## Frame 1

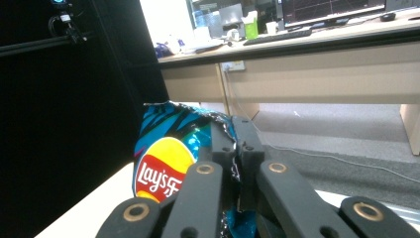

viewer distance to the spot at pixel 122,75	1.35 meters.
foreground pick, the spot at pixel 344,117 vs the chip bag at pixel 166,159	The chip bag at pixel 166,159.
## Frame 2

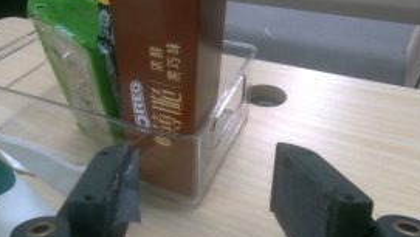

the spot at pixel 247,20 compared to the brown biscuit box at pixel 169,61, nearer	The brown biscuit box at pixel 169,61.
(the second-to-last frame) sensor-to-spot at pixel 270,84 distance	1.49 meters.
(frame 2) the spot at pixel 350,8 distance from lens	1.48 meters.
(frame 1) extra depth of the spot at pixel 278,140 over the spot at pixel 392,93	0.53 meters.
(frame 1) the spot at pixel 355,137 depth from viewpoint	1.54 meters.
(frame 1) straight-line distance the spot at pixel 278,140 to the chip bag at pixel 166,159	1.68 meters.
